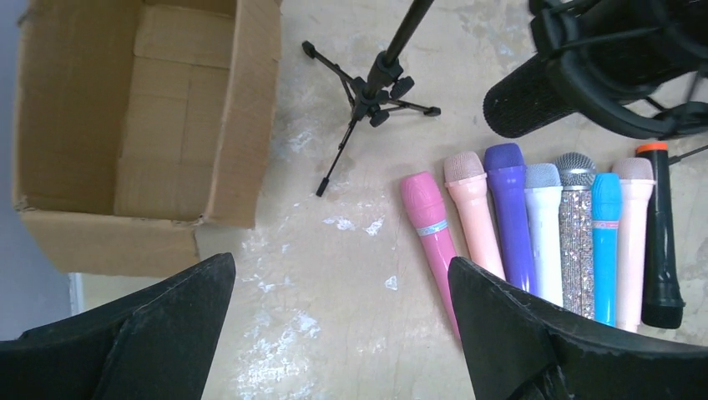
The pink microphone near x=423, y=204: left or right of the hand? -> right
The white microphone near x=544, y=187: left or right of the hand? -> right
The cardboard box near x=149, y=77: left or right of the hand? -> left
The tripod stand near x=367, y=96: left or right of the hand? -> right
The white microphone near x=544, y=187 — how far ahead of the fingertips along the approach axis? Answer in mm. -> approx. 217 mm
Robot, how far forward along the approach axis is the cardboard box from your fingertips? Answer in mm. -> approx. 292 mm
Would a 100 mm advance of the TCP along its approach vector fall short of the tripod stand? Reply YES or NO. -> YES
